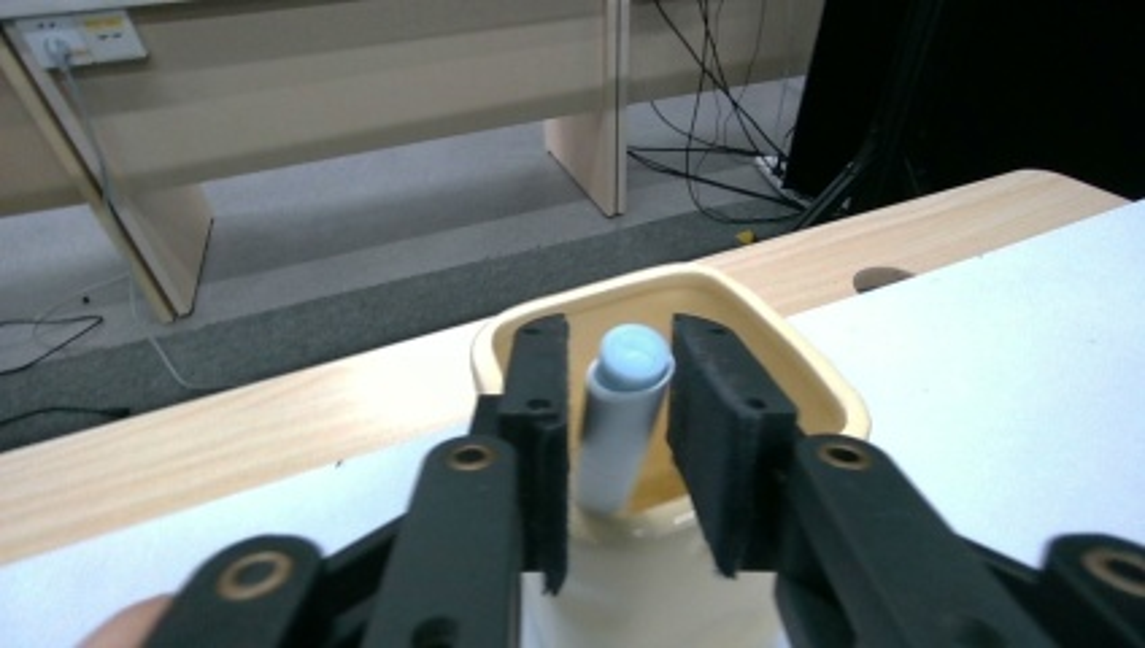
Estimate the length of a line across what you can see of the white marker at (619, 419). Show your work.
Real size ≈ 1.2 cm
Edges: (586, 408), (650, 430)
Apparent size = √((650 - 586)² + (430 - 408)²) = 68 px
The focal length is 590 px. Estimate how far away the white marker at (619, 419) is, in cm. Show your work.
Depth = focal length × real size / apparent size = 590 × 1.2 / 68 = 10.4 cm
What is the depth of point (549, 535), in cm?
8.1
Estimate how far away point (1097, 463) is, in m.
0.256
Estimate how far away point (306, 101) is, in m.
1.315
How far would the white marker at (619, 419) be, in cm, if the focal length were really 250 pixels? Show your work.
Depth = focal length × real size / apparent size = 250 × 1.2 / 68 = 4.4 cm
